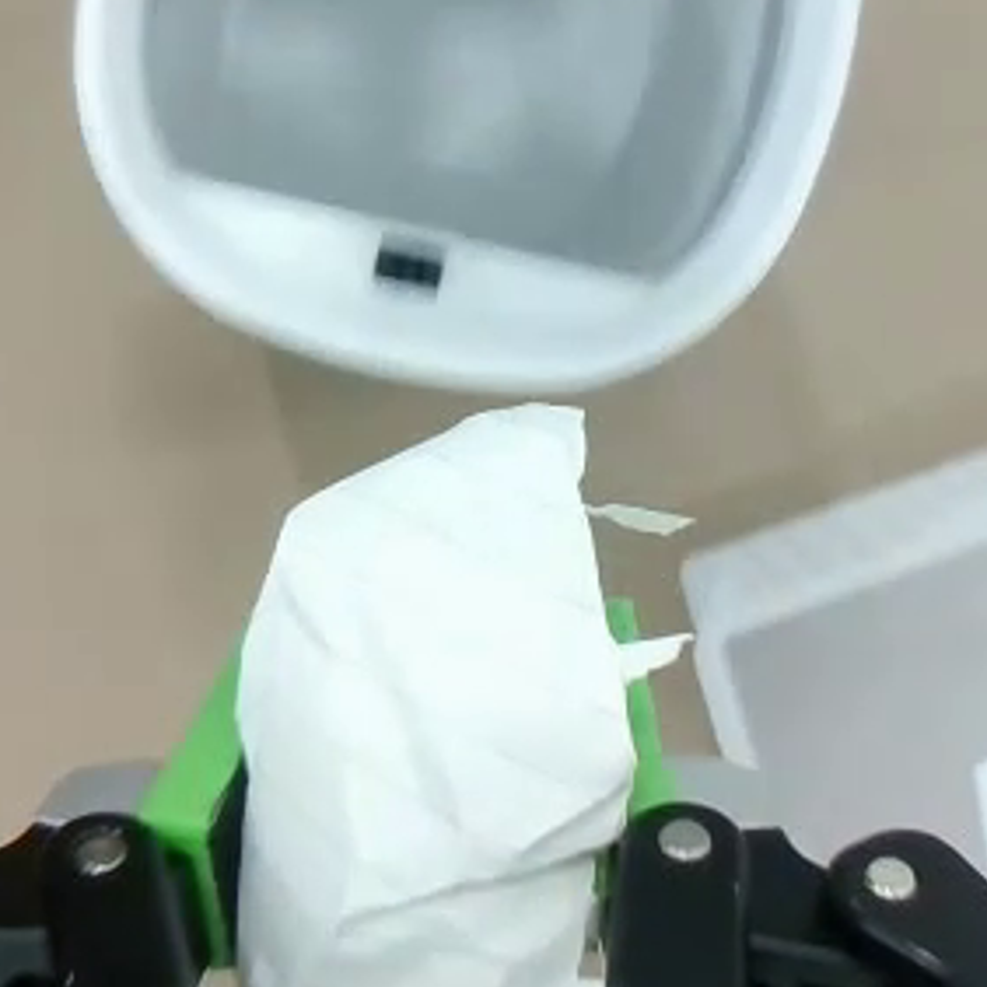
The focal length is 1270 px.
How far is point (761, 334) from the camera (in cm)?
36.1
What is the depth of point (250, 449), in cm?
35.0
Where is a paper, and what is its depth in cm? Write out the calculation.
Pixel: (435, 673)
Opposite edges: (249, 771), (630, 774)
Size in pixels = sqrt((630 - 249)**2 + (774 - 771)**2) = 381 px
Real size ~ 3.7 cm
Distance = focal length * real size / size in pixels = 1270 * 3.7 / 381 = 12.3 cm
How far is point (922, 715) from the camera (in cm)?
38.7
